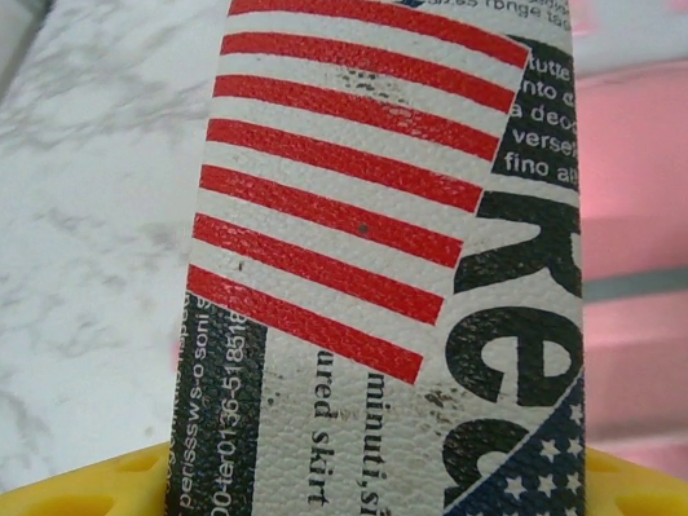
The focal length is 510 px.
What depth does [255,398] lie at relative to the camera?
6.8 centimetres

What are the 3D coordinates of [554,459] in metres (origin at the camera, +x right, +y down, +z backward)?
(0.026, 0.025, -0.061)

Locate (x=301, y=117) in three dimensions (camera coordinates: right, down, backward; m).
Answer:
(-0.006, -0.021, -0.075)

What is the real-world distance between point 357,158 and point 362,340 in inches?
1.00

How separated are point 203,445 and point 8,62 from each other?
2.600ft

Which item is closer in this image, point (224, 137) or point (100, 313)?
point (224, 137)

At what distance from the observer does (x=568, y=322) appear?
0.07m

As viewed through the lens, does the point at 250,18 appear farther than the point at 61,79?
No

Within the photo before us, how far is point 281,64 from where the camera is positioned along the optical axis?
79mm

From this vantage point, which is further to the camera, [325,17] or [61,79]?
[61,79]

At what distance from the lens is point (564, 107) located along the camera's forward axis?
0.07m

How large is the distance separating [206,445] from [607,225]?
0.604ft

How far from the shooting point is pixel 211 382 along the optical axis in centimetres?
7.0

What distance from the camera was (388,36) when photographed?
75mm

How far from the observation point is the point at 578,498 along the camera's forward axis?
6.1 cm

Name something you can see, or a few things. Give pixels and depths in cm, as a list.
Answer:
- striped case (375,217): 7.0 cm

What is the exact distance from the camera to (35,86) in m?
0.60

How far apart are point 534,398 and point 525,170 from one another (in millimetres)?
30
